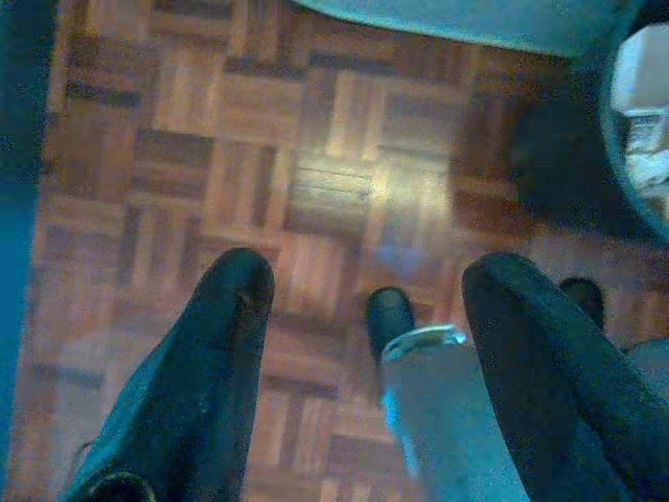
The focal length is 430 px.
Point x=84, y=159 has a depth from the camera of six hundred forty-four millimetres.
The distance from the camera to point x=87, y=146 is six hundred forty-two millimetres.
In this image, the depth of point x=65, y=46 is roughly six hundred thirty-eight millimetres.
